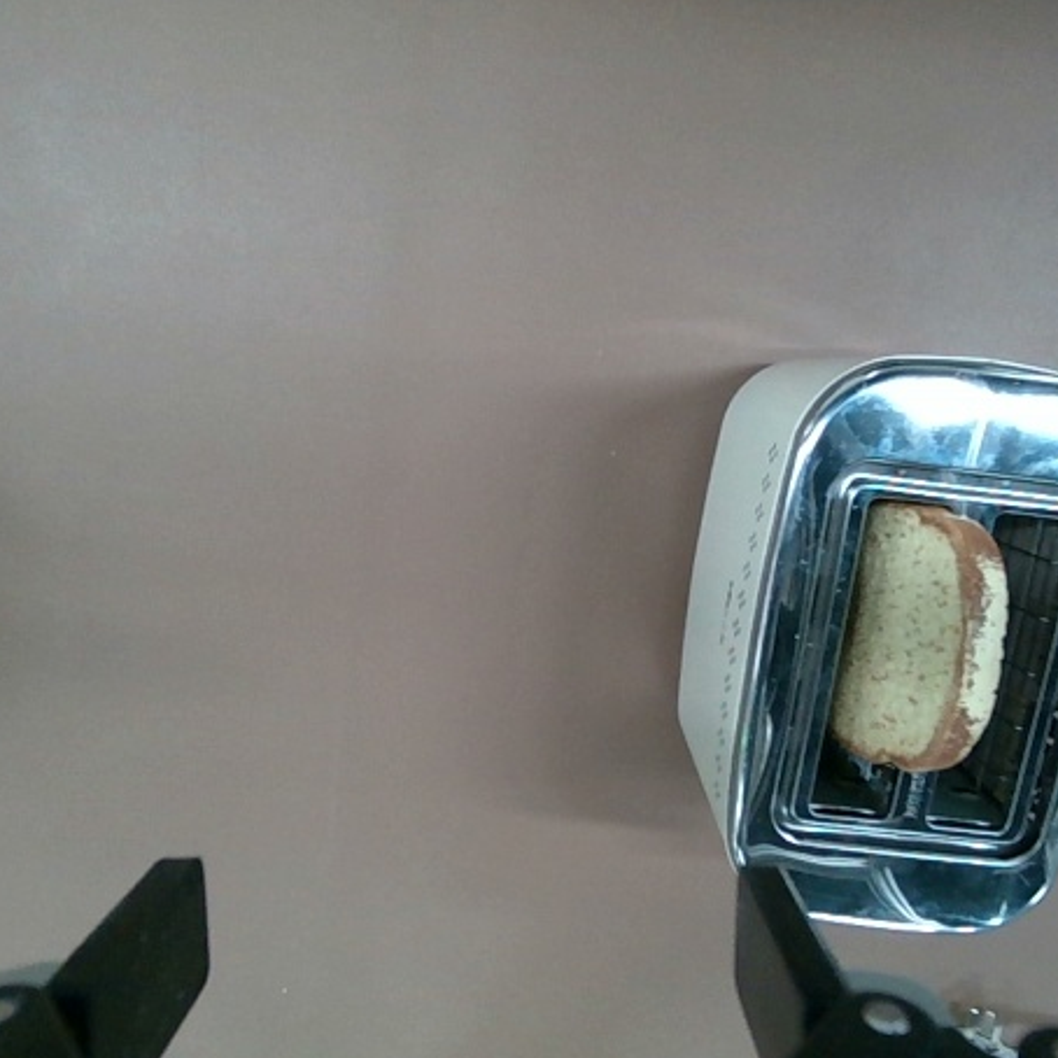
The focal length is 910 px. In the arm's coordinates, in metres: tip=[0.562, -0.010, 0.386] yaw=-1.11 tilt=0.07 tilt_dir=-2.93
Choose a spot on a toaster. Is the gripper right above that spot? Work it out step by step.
Toaster: pixel (732, 623)
Spot straight below the gripper: (525, 539)
Error right in the picture ≈ 0.098 m
Error up in the picture ≈ -0.017 m
Picture right, in the arm's axes = (cos(yaw), sin(yaw)) = (cos(-1.11), sin(-1.11)) = (0.445, -0.896)
Picture up, in the arm's axes = (-sin(yaw), cos(yaw)) = (0.896, 0.445)
Move = error right × picture right + error up × picture up = 0.098 × (0.445, -0.896) + (-0.017) × (0.896, 0.445) = (0.028, -0.095) m
Target = tip + move = (0.562, -0.010) + (0.028, -0.095) = (0.590, -0.105) m
Distance to move = √(0.028² + (-0.095)²) = 0.099 m
Lined up (within 0.02 m)? 0.099 ≥ 0.02, so no
